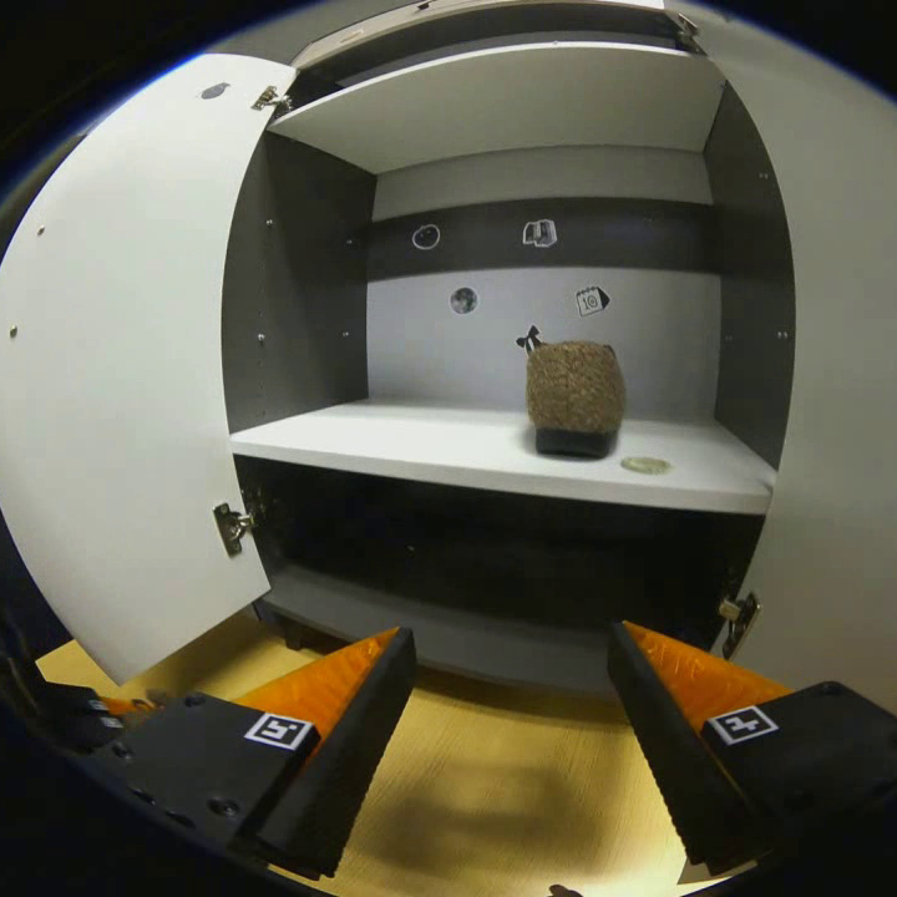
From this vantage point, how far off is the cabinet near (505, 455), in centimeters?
28.3 centimeters

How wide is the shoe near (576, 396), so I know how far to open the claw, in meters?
0.066 meters

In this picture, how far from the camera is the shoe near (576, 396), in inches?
9.8 inches

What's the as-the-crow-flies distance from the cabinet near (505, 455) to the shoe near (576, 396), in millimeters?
71 millimeters

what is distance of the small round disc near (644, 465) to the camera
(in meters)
0.260 meters

